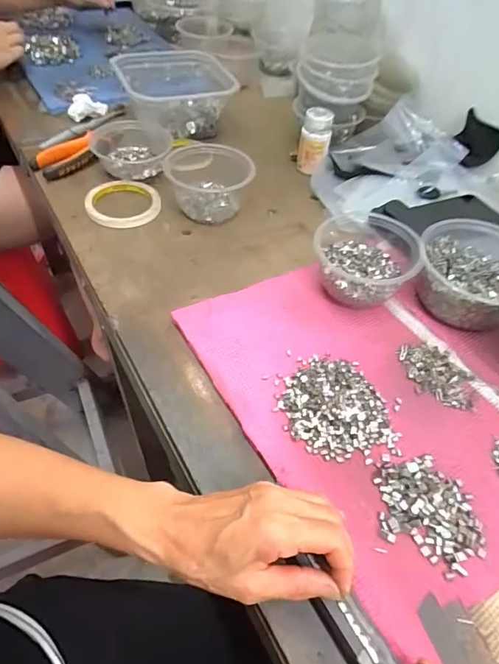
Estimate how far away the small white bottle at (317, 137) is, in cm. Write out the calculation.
Opposite edges: (321, 107), (308, 175)
Actual span ≈ 10.5 cm
Apparent span = √((321 - 308)² + (175 - 107)²) = 69 px
Focal length ≈ 430 px
Distance = focal length × actual span / apparent span = 430 × 10.5 / 69 = 65.4 cm
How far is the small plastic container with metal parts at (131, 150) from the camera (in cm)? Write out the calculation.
Opposite edges: (89, 146), (173, 146)
Actual span ≈ 12.2 cm
Apparent span = 173 - 89 = 84 px
Distance = focal length × actual span / apparent span = 430 × 12.2 / 84 = 62.5 cm
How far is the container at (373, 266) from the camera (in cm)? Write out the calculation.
Opposite edges: (314, 252), (421, 252)
Actual span ≈ 12.2 cm
Apparent span = 421 - 314 = 107 px
Distance = focal length × actual span / apparent span = 430 × 12.2 / 107 = 49.0 cm
